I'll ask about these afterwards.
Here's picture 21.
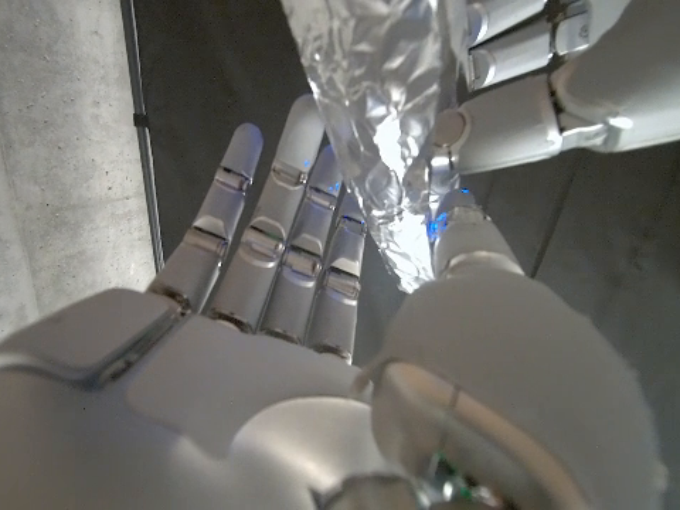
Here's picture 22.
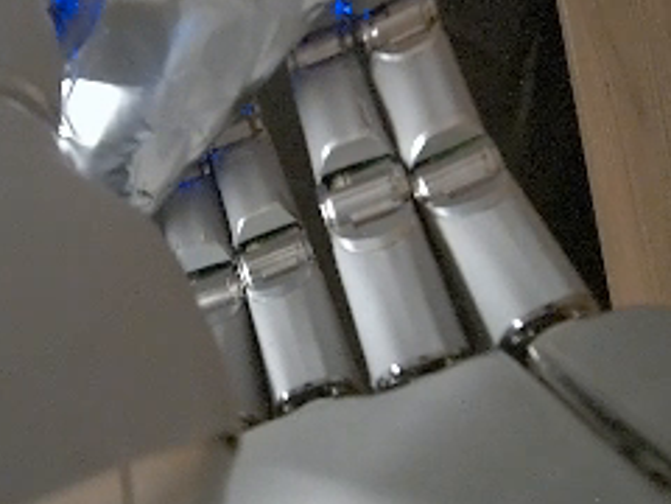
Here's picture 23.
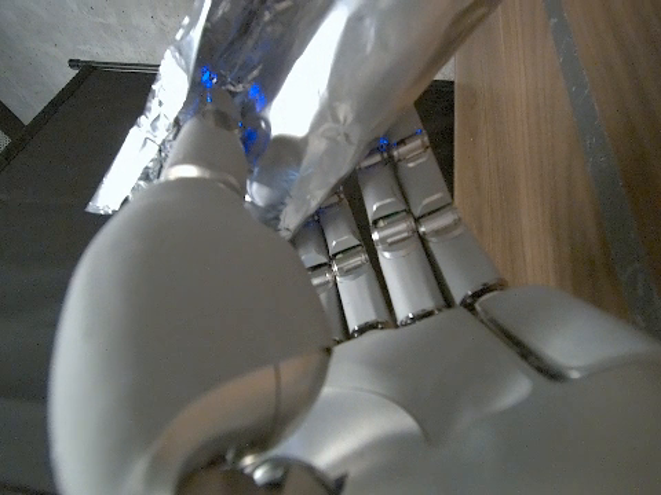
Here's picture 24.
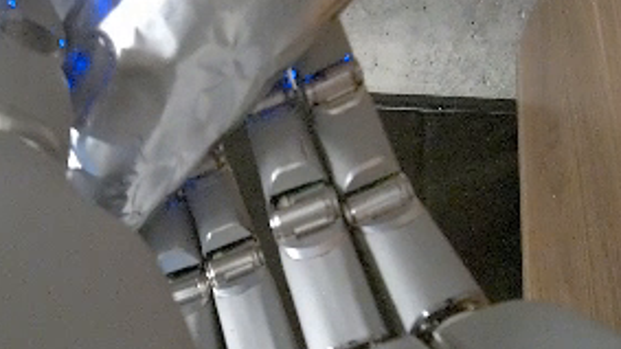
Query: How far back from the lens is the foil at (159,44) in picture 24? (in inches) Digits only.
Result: 3.9
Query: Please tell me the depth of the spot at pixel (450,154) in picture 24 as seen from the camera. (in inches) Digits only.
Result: 28.7
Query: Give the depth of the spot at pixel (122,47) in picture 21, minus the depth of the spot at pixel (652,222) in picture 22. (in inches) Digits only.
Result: 9.6
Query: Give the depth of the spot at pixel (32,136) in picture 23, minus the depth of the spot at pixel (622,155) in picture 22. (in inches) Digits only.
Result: 8.3
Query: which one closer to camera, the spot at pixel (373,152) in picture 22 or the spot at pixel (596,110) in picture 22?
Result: spot at pixel (373,152) in picture 22
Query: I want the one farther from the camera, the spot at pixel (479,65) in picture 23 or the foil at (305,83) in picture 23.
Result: spot at pixel (479,65) in picture 23
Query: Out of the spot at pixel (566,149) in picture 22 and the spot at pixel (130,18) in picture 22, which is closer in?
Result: spot at pixel (130,18) in picture 22
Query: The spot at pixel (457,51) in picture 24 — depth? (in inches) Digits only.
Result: 32.7
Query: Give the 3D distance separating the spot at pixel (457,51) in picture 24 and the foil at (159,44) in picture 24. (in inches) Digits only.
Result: 30.7
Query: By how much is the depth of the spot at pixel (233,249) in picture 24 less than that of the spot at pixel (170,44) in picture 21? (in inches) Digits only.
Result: 17.6
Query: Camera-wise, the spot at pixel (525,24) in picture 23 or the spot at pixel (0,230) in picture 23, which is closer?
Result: spot at pixel (525,24) in picture 23
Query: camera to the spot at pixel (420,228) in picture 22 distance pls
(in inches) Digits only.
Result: 4.2
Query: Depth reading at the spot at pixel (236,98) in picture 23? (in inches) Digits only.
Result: 4.0
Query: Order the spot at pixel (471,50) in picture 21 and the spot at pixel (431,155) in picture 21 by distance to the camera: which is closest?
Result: spot at pixel (431,155) in picture 21
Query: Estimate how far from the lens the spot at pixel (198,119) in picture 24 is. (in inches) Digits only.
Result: 4.2
